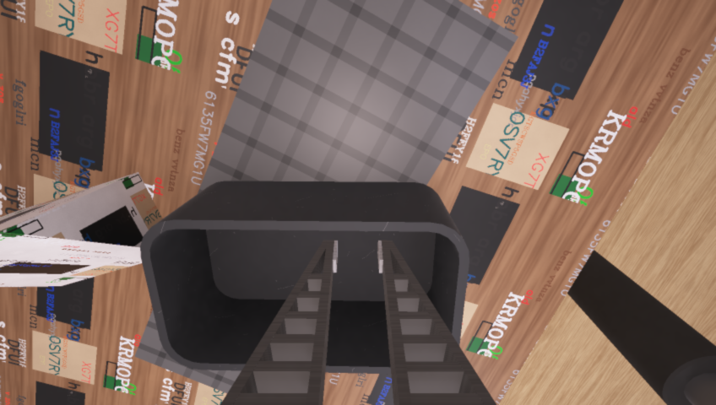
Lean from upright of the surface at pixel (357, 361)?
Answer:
0 degrees
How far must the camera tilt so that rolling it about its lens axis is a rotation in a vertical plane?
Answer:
70 degrees
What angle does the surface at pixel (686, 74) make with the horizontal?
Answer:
0 degrees
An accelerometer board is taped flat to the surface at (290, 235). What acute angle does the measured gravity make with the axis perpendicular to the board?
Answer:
0 degrees
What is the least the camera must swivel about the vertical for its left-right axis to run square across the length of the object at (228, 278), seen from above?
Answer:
85 degrees
